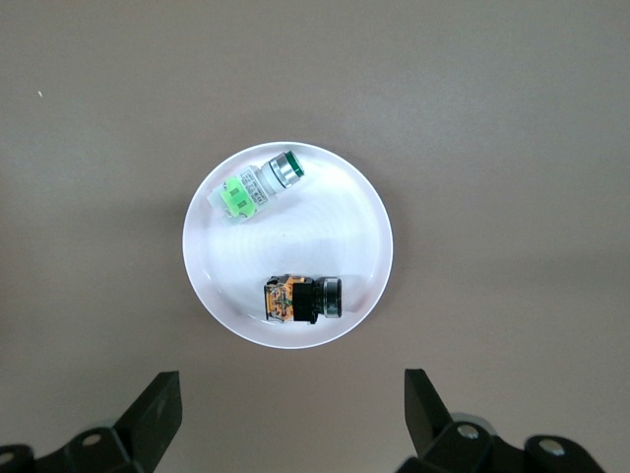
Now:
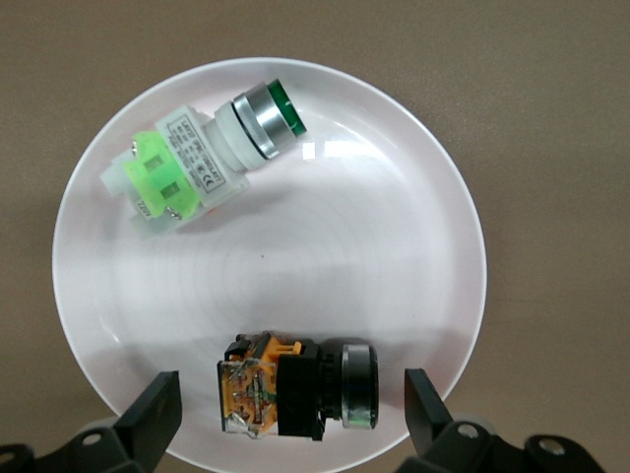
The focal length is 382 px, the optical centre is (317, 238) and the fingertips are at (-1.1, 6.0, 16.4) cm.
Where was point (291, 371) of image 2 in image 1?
[299, 289]
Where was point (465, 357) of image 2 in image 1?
[384, 282]
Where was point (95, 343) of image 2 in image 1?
[201, 280]
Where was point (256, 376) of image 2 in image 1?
[282, 292]
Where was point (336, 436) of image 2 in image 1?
[322, 322]
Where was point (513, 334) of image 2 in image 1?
[415, 273]
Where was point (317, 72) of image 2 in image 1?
[309, 148]
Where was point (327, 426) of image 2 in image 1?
[318, 318]
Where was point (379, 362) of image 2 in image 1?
[343, 287]
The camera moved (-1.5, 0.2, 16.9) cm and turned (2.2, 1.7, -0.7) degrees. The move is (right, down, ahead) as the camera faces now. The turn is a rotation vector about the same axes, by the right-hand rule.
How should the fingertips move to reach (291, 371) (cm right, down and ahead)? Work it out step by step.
In image 1: (299, 289)
Lens distortion: small
With the camera's turn undone = (299, 289) rotated by (-2.2, -1.7, 0.7) degrees = (287, 304)
Shift in y = 304 - 371 = -67 px
Pixels from centre = 304 - 238 = 66 px
Depth = (focal length * move down - pixels from centre * move ahead) / shift = (382 * 0.2 - 66 * 16.9) / (-67) = (76.4 - 1115.4) / (-67) = -1039 / (-67) = 15.5 cm
Right of the camera = (x - centre x) * depth / focal length = (291 - 317) * 15.5 / 382 = -1.1 cm
Down from the camera = (y - centre y) * depth / focal length = (371 - 238) * 15.5 / 382 = 5.4 cm
Offset = (right, down, depth) - fingertips = (-1.1, 5.4, 15.5) - (-1.1, 6.0, 16.4) = (0.0, -0.6, -0.9) cm
Between the fingers? yes
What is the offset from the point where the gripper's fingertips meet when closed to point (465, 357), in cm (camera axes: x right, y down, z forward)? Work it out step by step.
In image 1: (384, 282)
Lens distortion: small
With the camera's turn undone = (384, 282) rotated by (-2.2, -1.7, 0.7) degrees = (372, 297)
Shift in x = 372 - 465 = -93 px
Pixels from centre = 372 - 317 = 55 px
Depth = (focal length * move right - pixels from centre * move ahead) / shift = (382 * (-1.5) - 55 * 16.9) / (-93) = (-573 - 929.5) / (-93) = -1502.5 / (-93) = 16.2 cm
Right of the camera = (x - centre x) * depth / focal length = (465 - 317) * 16.2 / 382 = 6.3 cm
Down from the camera = (y - centre y) * depth / focal length = (357 - 238) * 16.2 / 382 = 5.0 cm
Offset = (right, down, depth) - fingertips = (6.3, 5.0, 16.2) - (-1.1, 6.0, 16.4) = (7.4, -1.0, -0.2) cm
Between the fingers? no
